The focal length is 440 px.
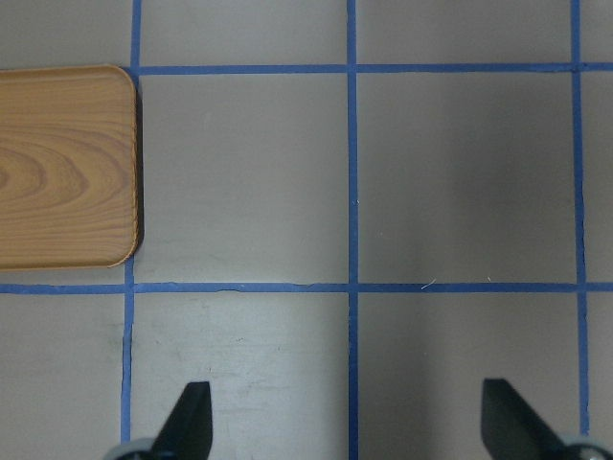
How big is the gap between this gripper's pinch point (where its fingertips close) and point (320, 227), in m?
0.325

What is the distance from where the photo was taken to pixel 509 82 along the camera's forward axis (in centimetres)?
48.4

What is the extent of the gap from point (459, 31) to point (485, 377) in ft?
1.234

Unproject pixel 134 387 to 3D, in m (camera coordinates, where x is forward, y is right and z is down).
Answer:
(0.473, -0.188, 0.169)

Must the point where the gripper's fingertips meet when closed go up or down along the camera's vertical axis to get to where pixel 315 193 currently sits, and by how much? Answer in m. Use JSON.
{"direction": "up", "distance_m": 0.098}

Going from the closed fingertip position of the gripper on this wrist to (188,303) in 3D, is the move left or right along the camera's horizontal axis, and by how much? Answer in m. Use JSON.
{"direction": "left", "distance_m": 0.144}

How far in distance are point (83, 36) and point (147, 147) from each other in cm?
14.8

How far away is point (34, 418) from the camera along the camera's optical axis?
1.554 feet

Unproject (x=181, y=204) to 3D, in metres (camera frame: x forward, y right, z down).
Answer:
(0.484, -0.141, -0.027)

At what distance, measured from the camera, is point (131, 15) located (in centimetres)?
49.8

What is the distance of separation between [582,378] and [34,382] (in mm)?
585

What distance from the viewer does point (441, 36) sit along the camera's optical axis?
48.9 centimetres

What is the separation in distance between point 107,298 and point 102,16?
1.037 ft

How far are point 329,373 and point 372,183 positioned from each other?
20.8cm

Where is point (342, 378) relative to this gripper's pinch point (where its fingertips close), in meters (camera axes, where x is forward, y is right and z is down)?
(0.309, 0.022, 0.099)

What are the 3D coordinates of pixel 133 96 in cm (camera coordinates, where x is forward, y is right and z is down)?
(48.7, -19.5, -14.6)

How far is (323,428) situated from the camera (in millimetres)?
466

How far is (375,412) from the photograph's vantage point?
1.530ft

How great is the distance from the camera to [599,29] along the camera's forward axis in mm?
486

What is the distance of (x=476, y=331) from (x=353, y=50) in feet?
1.090

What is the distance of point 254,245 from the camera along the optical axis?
0.480m

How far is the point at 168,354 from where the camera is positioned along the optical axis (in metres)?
0.474
